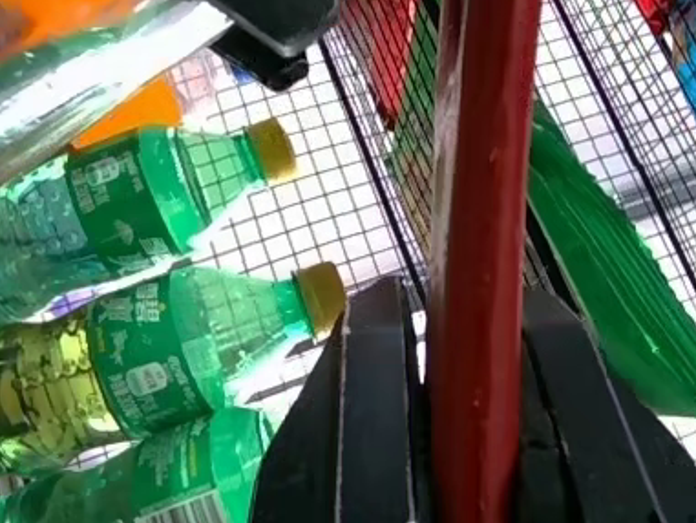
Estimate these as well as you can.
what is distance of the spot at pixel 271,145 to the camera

That's 14.0 inches.

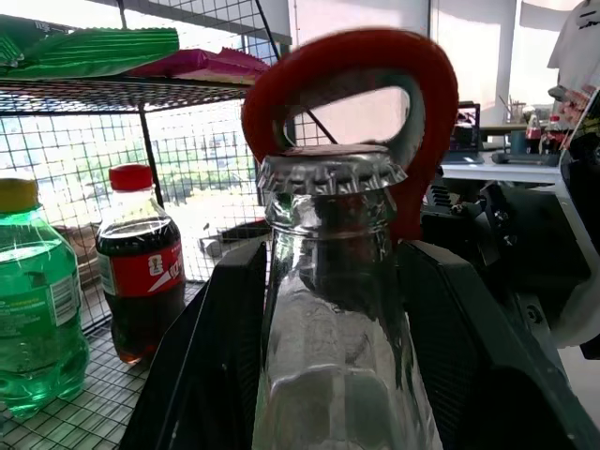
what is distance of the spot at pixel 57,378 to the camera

That's 10.4 inches.

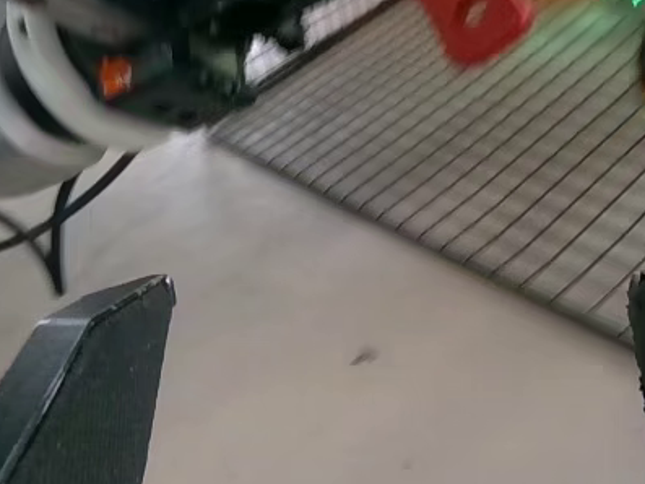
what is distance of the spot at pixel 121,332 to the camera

That's 3.2 inches.

